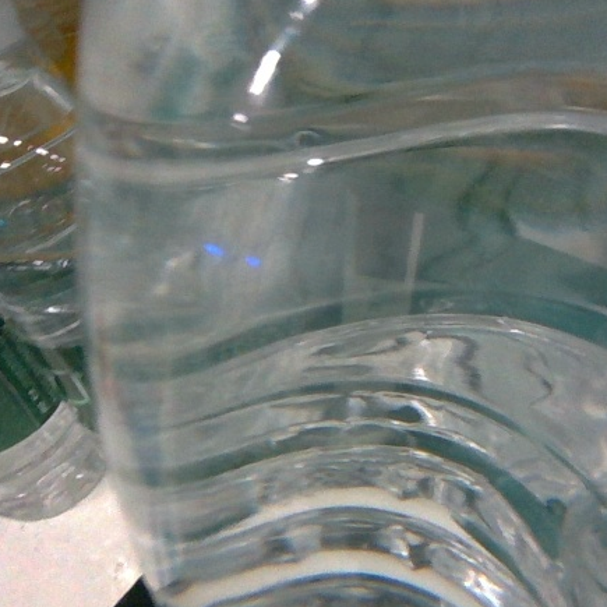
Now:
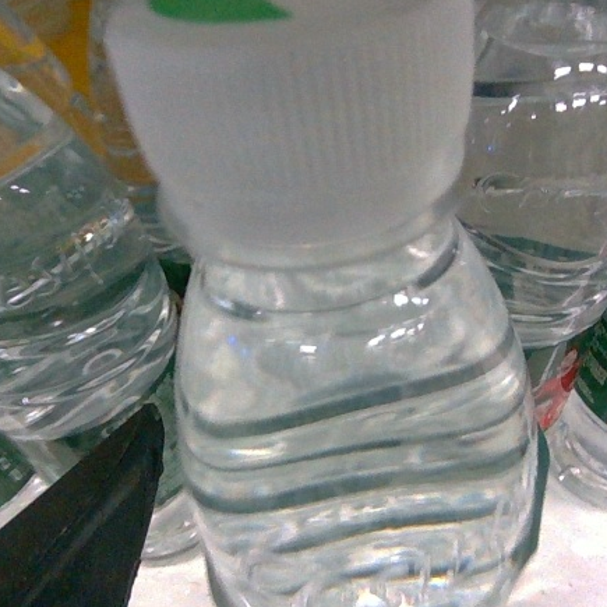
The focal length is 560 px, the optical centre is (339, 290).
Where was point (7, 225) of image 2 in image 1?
[46, 171]
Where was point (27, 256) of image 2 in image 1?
[59, 193]
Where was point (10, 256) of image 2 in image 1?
[48, 193]
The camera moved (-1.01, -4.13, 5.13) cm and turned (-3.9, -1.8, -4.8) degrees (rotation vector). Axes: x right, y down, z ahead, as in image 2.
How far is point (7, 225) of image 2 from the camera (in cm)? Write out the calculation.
In image 1: (46, 171)
Lens distortion: small
With the camera's turn undone = (46, 171) rotated by (3.9, 1.8, 4.8) degrees = (75, 109)
Parallax in y = 109 - 225 = -116 px
Pixels from centre = 109 - 290 = -181 px
Depth = (focal length · move down - pixels from centre · move ahead) / parallax = (560 · (-4.13) - (-181) · 5.13) / (-116) = (-2312.8 - (-928.53)) / (-116) = -1384.27 / (-116) = 11.9 cm
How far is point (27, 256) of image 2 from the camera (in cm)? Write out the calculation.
In image 1: (59, 193)
Lens distortion: small
With the camera's turn undone = (59, 193) rotated by (3.9, 1.8, 4.8) degrees = (87, 132)
Parallax in y = 132 - 256 = -124 px
Pixels from centre = 132 - 290 = -158 px
Depth = (focal length · move down - pixels from centre · move ahead) / parallax = (560 · (-4.13) - (-158) · 5.13) / (-124) = (-2312.8 - (-810.54)) / (-124) = -1502.26 / (-124) = 12.1 cm
